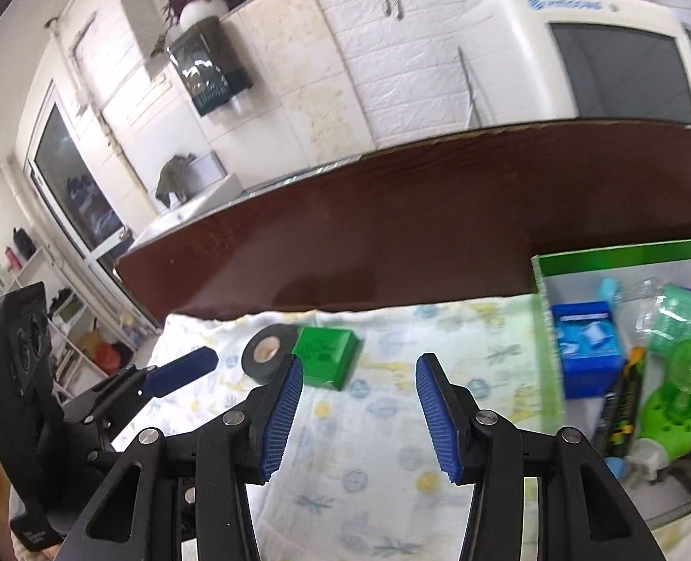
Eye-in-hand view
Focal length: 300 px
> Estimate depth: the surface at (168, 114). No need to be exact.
approximately 71 centimetres
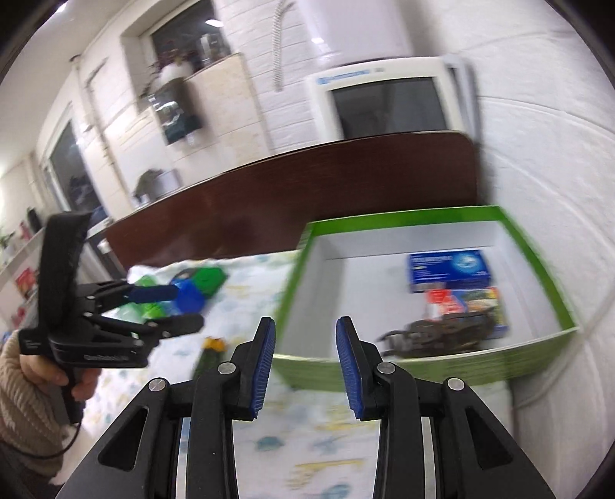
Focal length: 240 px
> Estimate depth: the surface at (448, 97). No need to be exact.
approximately 23 centimetres
